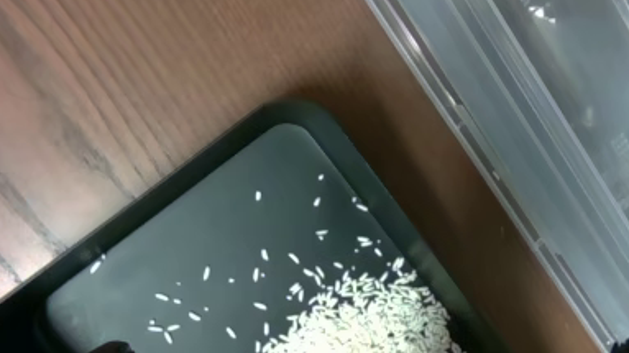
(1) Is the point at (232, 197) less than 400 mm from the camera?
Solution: Yep.
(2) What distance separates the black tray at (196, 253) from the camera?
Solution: 279 mm.
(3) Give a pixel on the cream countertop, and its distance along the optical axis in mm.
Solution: Not in this picture.
